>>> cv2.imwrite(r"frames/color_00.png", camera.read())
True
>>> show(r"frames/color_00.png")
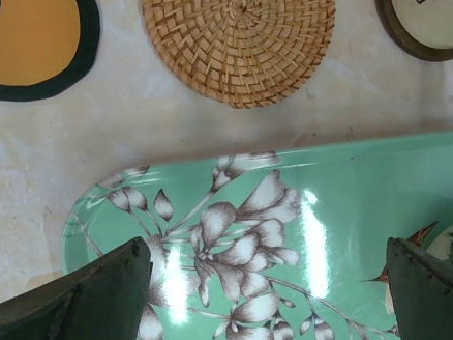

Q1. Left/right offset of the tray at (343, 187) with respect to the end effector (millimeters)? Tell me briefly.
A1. For the tray at (343, 187): 48 mm right.

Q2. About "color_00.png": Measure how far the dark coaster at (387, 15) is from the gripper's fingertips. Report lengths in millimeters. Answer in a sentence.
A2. The fingertips are 175 mm from the dark coaster at (387, 15).

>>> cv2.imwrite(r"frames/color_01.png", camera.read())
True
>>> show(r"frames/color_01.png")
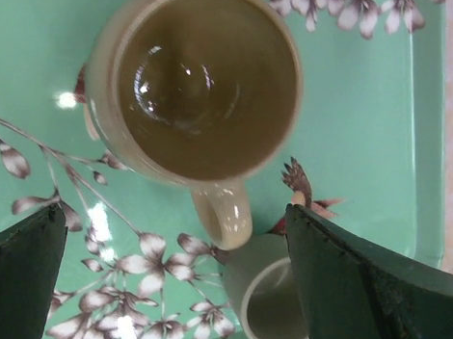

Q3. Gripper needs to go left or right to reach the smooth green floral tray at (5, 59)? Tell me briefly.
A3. Going by the photo, left.

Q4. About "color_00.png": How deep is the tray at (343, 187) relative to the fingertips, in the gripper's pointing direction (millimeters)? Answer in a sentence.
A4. I'd say 90 mm.

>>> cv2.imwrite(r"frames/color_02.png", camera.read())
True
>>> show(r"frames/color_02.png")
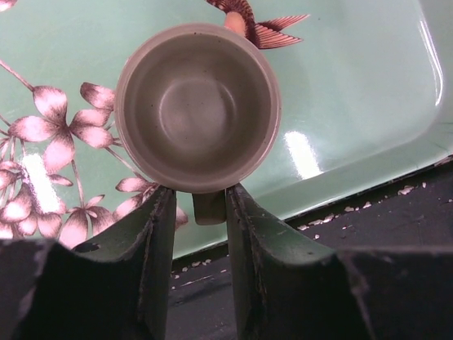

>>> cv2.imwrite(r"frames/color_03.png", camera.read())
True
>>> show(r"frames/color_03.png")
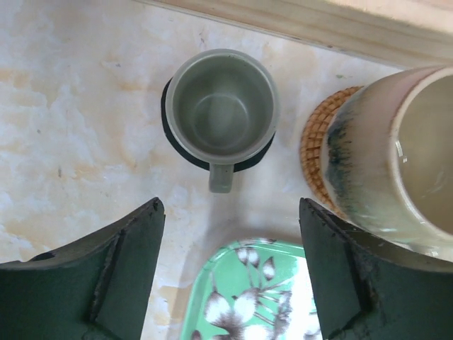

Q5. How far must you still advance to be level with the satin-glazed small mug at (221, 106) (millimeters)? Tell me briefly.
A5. 89 mm or so.

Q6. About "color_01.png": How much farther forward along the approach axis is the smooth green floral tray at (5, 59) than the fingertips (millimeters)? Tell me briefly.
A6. 105 mm more.

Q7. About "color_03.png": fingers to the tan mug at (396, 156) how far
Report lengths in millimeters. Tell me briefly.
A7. About 82 mm from the tan mug at (396, 156).

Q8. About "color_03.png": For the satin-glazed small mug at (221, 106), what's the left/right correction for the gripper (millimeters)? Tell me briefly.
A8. For the satin-glazed small mug at (221, 106): 9 mm left.

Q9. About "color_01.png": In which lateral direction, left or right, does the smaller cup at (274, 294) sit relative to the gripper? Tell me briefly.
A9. Looks like right.

